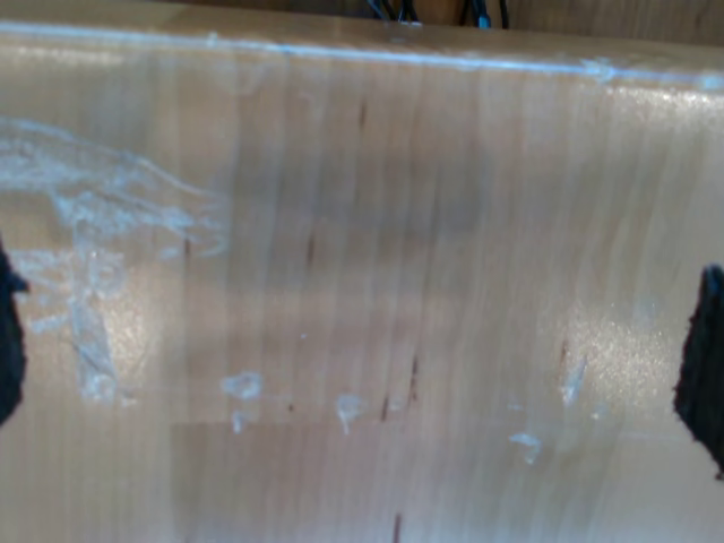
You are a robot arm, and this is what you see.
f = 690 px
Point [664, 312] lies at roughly 11.8 cm from the camera.
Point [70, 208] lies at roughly 10.7 cm from the camera.
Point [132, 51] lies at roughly 9.8 cm from the camera.
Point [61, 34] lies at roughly 9.7 cm from the camera.
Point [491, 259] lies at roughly 11.1 cm from the camera.
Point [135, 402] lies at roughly 12.1 cm from the camera.
